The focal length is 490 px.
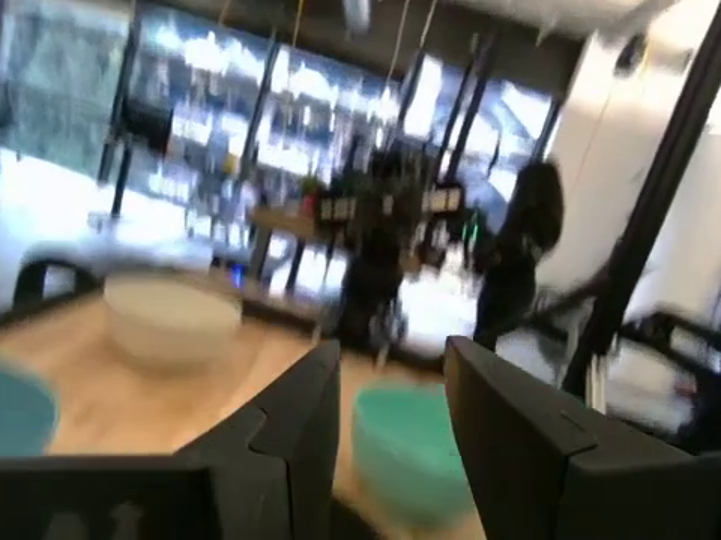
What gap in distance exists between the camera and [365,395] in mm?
472

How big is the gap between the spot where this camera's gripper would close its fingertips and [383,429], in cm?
40.5

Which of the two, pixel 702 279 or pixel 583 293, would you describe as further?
pixel 702 279

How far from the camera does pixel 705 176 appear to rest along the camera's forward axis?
424.3 centimetres

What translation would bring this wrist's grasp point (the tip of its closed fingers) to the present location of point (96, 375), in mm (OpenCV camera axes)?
(-272, 86, 367)

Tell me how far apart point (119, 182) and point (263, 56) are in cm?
180.0

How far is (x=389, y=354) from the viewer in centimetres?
77.9

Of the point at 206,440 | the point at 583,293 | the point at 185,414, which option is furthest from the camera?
the point at 583,293

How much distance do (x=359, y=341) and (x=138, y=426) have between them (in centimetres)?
40.0

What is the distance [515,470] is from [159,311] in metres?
0.590

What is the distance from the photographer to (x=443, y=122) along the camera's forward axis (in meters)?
4.660

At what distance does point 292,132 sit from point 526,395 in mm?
4784

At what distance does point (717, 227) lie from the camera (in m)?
4.290

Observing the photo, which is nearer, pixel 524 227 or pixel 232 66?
pixel 524 227

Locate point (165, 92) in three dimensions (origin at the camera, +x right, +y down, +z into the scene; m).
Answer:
(-1.836, -1.675, 4.522)

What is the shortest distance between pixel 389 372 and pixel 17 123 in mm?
5194

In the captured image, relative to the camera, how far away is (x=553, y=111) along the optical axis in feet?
15.350

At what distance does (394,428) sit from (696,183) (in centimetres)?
481.7

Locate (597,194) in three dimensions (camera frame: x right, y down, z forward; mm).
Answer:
(2300, -737, 4800)

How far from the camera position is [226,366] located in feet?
1.933

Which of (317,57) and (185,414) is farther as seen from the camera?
(317,57)

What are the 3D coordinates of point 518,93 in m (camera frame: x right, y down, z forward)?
(1.507, -1.683, 4.690)

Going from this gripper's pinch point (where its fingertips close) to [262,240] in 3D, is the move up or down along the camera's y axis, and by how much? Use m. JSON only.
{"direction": "up", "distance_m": 0.148}

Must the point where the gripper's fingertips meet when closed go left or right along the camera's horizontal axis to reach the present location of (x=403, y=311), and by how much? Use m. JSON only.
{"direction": "right", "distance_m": 0.063}

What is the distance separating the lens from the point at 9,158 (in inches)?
175.52

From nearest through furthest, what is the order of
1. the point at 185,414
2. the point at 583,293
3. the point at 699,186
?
the point at 185,414
the point at 583,293
the point at 699,186

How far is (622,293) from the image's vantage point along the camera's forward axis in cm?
74.5
